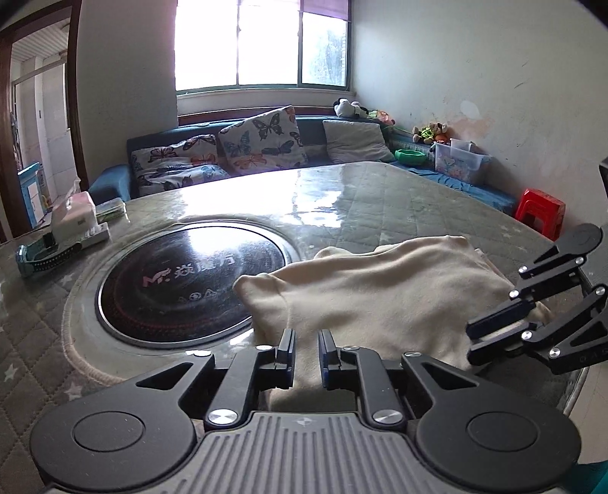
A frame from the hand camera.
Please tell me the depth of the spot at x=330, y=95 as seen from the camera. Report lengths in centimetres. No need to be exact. The depth is 277 centimetres.
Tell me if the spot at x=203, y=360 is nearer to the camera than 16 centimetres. Yes
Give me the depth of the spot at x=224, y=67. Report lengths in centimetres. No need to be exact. Estimated at 222 centimetres.
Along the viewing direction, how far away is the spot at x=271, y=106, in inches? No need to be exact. Estimated at 99 inches.
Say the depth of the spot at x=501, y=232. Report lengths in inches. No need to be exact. Close to 16 inches.
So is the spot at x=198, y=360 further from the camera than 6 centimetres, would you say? Yes
